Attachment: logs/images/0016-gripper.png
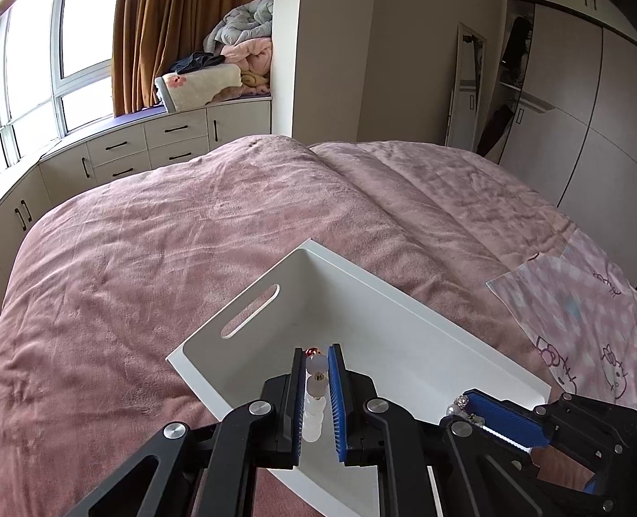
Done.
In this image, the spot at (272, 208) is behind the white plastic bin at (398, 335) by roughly 20.4 cm.
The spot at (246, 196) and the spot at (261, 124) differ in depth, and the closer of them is the spot at (246, 196).
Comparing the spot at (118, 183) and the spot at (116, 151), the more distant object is the spot at (116, 151).
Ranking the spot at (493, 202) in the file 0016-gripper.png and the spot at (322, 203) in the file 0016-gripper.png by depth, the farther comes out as the spot at (493, 202) in the file 0016-gripper.png.
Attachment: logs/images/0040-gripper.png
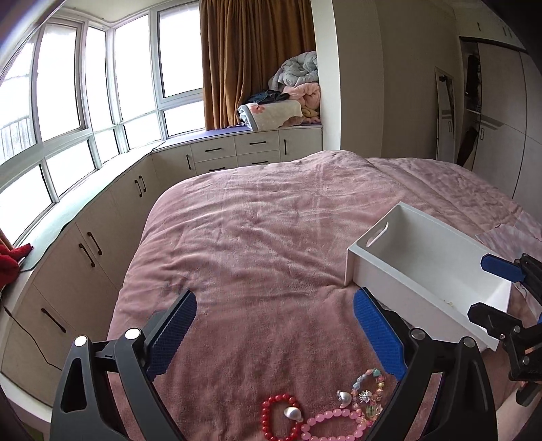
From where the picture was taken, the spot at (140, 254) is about 46.3 cm away.
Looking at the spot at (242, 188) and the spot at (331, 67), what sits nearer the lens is the spot at (242, 188).
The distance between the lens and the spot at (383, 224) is 35.8 cm.
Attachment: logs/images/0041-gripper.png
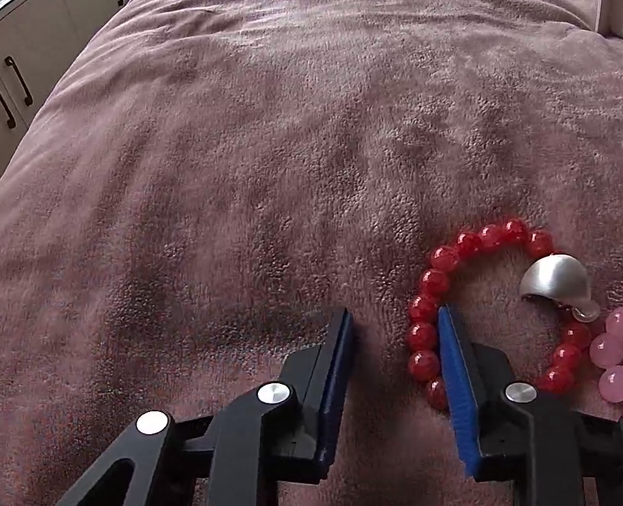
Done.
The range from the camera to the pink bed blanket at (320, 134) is 17.0 cm.
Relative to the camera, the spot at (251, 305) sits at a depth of 13.3 cm.
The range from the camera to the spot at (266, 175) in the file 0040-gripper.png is 72.5 cm.
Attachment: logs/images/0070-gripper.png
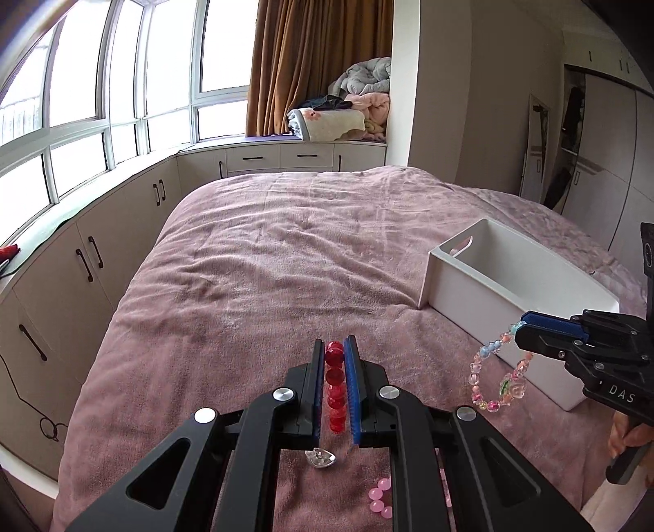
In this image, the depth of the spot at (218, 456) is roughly 5.9 cm.
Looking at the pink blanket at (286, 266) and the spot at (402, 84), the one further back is the spot at (402, 84).
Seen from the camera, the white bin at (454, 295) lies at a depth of 30.5 cm.
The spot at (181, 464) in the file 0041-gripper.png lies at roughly 7.2 cm from the camera.
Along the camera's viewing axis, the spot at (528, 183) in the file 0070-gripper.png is 156.2 cm out.
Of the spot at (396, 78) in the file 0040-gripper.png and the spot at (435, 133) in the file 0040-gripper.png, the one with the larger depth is the spot at (435, 133) in the file 0040-gripper.png.
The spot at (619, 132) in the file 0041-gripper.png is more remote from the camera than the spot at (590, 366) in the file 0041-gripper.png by 4.2 cm.
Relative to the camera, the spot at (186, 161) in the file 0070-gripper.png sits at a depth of 133.5 cm.
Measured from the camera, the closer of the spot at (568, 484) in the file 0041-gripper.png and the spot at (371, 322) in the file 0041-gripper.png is the spot at (568, 484) in the file 0041-gripper.png.
